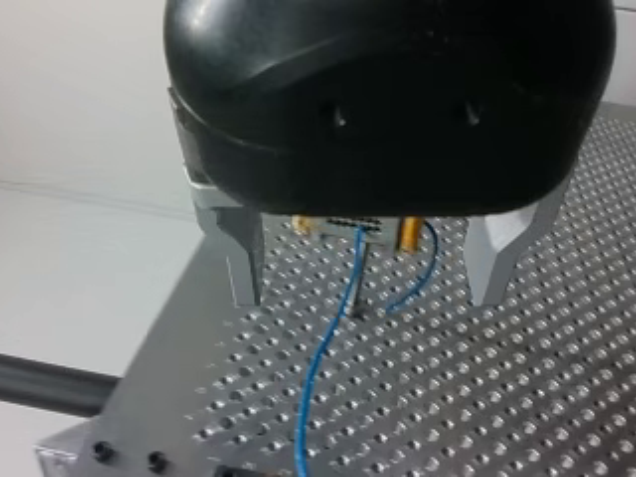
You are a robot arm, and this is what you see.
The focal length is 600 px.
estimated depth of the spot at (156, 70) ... 1.43 metres
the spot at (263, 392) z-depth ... 0.38 metres
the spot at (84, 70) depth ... 1.46 metres
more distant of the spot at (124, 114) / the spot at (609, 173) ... the spot at (124, 114)
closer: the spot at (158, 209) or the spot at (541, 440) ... the spot at (541, 440)
